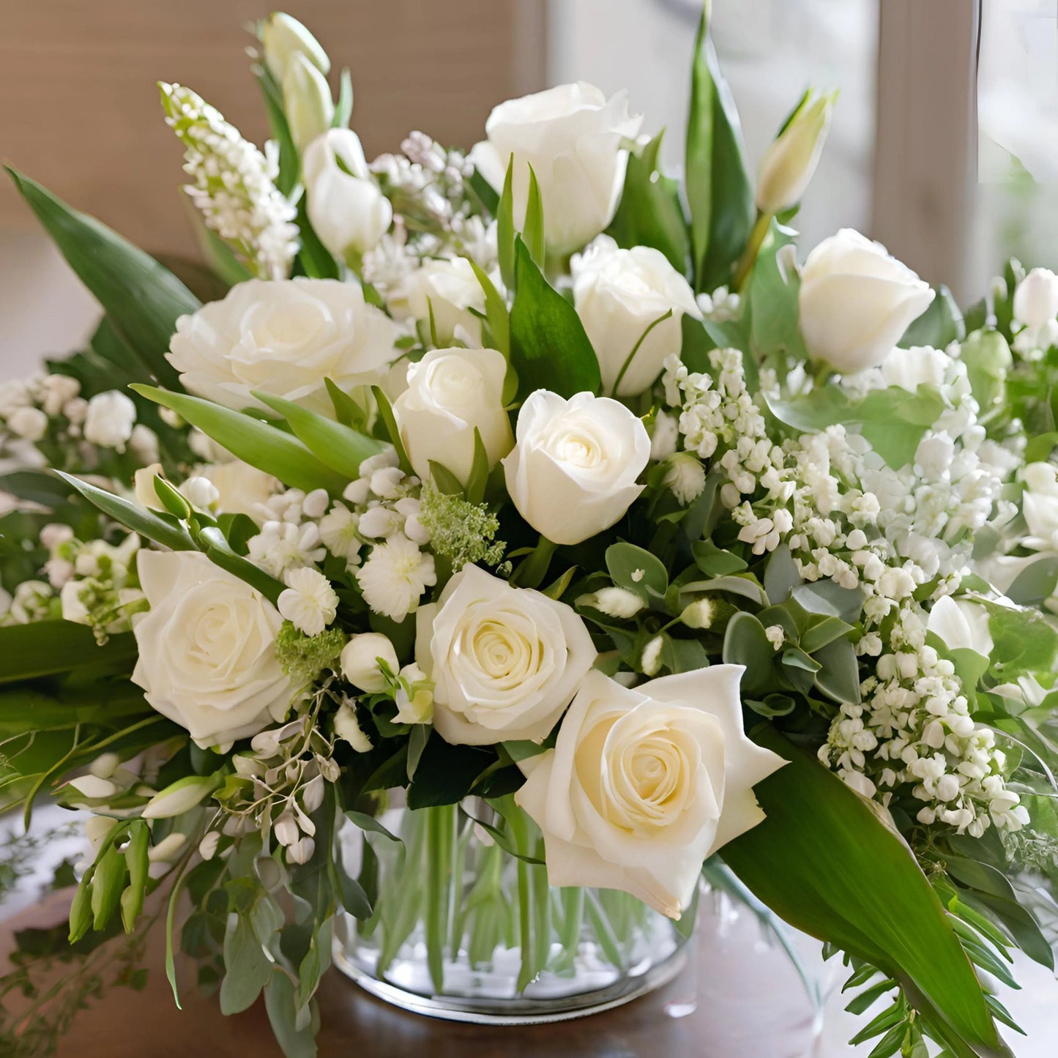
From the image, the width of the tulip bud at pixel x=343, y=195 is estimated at 3.5 cm.
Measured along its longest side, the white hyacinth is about 10.6 cm.
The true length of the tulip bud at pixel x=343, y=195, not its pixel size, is 6.0 cm.
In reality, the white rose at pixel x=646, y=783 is 10.5 cm wide.
